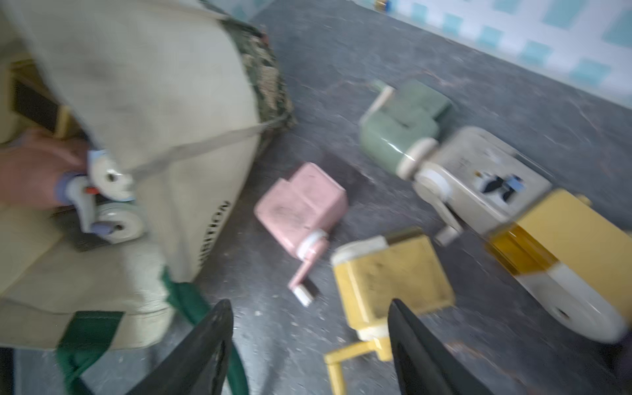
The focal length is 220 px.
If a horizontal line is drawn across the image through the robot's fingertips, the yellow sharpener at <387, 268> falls above it.
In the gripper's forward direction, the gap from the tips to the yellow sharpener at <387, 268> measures 7.8 centimeters.
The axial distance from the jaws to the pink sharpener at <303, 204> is 12.4 centimeters.
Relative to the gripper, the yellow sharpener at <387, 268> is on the right.
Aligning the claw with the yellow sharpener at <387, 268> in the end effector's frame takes 6.3 centimeters right and 4.8 centimeters down.
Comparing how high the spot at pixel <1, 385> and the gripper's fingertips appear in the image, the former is lower.
